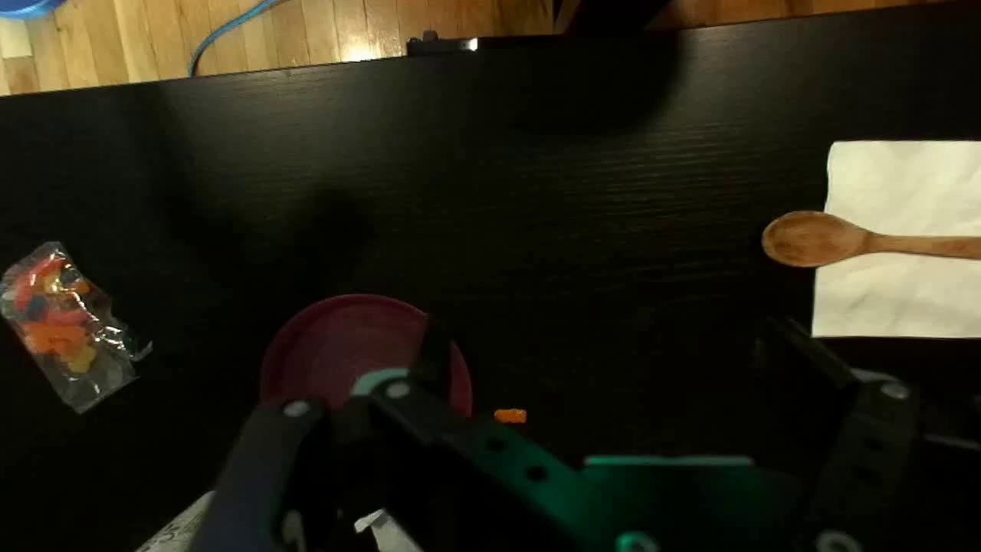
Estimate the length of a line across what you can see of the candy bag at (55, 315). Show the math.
True size ≈ 14.1 cm
Endpoints: (11, 266), (120, 388)
Size in the image = √((120 − 11)² + (388 − 266)²) = 164 px
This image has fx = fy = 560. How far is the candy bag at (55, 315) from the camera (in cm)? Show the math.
Distance from the camera = focal length × true size / size in the image = 560 × 14.1 / 164 = 48.1 cm
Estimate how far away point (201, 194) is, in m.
0.483
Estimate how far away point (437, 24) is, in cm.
141.1
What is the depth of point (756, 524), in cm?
8.3
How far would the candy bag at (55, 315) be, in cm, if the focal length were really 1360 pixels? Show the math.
Distance from the camera = focal length × true size / size in the image = 1360 × 14.1 / 164 = 116.9 cm
